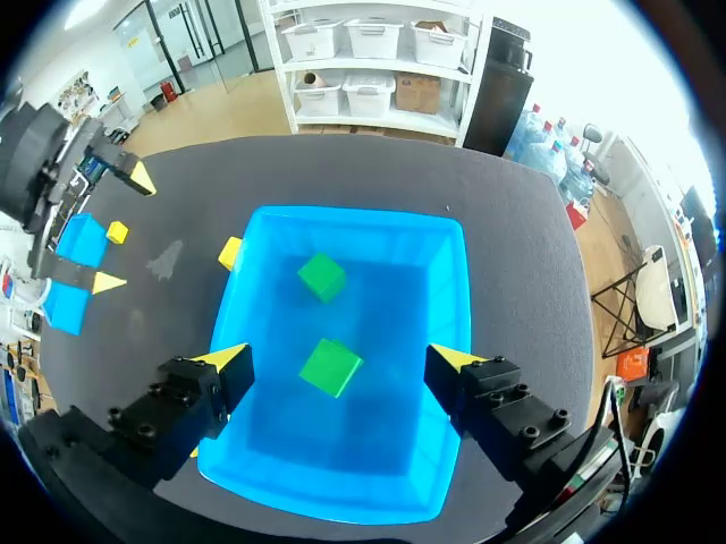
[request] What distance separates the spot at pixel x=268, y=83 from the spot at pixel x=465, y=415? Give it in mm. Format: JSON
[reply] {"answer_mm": 3083}
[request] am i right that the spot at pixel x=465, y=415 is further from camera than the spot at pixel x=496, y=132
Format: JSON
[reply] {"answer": false}
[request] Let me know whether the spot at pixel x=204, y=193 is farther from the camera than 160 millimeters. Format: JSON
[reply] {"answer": true}
